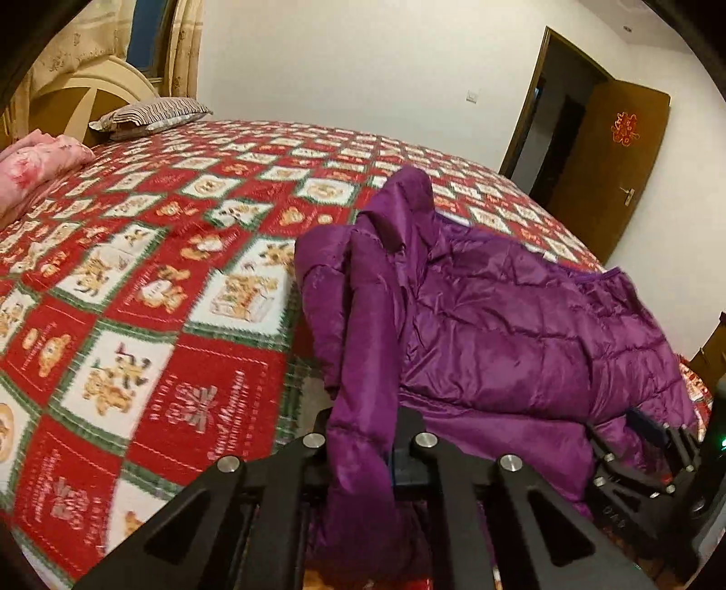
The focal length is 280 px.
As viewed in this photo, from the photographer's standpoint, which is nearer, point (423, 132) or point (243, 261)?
point (243, 261)

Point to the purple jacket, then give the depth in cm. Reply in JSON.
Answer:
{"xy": [499, 327], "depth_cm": 17.2}

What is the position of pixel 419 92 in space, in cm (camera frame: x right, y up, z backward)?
(39.0, 162.4, -156.1)

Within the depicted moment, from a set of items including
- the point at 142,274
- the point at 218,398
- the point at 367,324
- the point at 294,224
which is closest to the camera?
the point at 367,324

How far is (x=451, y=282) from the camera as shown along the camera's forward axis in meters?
0.209

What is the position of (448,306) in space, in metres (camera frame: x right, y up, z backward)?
(0.057, 0.004, -0.187)

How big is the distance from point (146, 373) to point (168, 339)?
3.2 centimetres

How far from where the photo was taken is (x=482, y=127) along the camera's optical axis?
5.663ft

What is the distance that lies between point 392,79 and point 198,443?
224.7 cm

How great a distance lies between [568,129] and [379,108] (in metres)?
3.139

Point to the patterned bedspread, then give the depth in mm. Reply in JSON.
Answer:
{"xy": [159, 272], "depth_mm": 203}

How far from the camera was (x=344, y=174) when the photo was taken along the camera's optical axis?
18.42 inches

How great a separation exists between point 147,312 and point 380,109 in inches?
83.81

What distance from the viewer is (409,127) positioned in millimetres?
1757

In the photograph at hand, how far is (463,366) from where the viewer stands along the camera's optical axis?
0.488 ft

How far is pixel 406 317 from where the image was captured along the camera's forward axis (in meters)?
0.155

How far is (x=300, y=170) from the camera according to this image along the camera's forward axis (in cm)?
45.9

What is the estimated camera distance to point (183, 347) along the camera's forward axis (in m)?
0.158

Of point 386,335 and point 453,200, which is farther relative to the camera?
point 453,200
